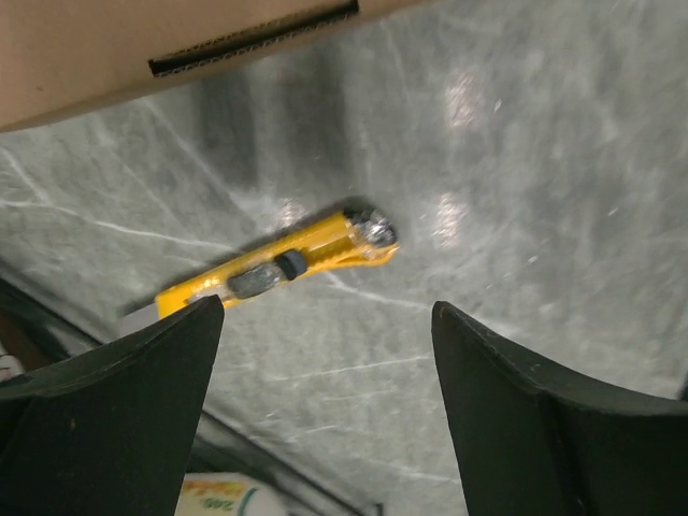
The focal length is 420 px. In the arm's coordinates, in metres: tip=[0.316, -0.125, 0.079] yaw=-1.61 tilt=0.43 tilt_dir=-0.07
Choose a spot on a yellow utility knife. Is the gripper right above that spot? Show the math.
Yellow utility knife: pixel (357, 237)
Going straight down, the gripper lands at: (329, 245)
Error right in the picture: about 0.014 m
Error up in the picture: about 0.004 m
Picture right, in the arm's axes = (cos(yaw), sin(yaw)) = (cos(-1.61), sin(-1.61)) = (-0.039, -0.999)
Picture up, in the arm's axes = (-sin(yaw), cos(yaw)) = (0.999, -0.039)
Move = error right * picture right + error up * picture up = 0.014 * (-0.039, -0.999) + 0.004 * (0.999, -0.039) = (0.003, -0.014) m
Target = tip + move = (0.316, -0.125) + (0.003, -0.014) = (0.319, -0.139) m
Distance to move = sqrt(0.003^2 + (-0.014)^2) = 0.014 m
Lined up (within 0.02 m)? 0.014 < 0.02, so yes
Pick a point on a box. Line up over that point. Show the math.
Box: pixel (75, 56)
Going straight down, the gripper lands at: (329, 245)
Error right in the picture: about -0.067 m
Error up in the picture: about 0.081 m
Picture right, in the arm's axes = (cos(yaw), sin(yaw)) = (cos(-1.61), sin(-1.61)) = (-0.039, -0.999)
Picture up, in the arm's axes = (-sin(yaw), cos(yaw)) = (0.999, -0.039)
Move = error right * picture right + error up * picture up = -0.067 * (-0.039, -0.999) + 0.081 * (0.999, -0.039) = (0.084, 0.064) m
Target = tip + move = (0.316, -0.125) + (0.084, 0.064) = (0.400, -0.061) m
Distance to move = sqrt(0.084^2 + 0.064^2) = 0.106 m
Lined up to begin with (within 0.02 m)? 0.106 >= 0.02, so no
